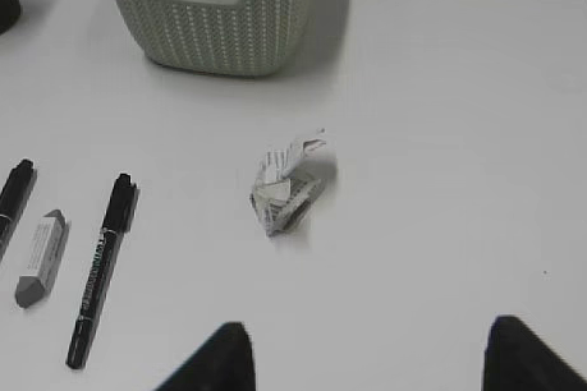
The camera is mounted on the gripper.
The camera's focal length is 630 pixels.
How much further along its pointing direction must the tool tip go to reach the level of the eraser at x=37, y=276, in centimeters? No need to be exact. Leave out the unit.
23
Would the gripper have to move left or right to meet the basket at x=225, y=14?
left
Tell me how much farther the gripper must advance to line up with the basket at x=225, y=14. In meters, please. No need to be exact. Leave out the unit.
0.38
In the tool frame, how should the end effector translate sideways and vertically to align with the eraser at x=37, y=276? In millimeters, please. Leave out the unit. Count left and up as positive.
(189, -98)
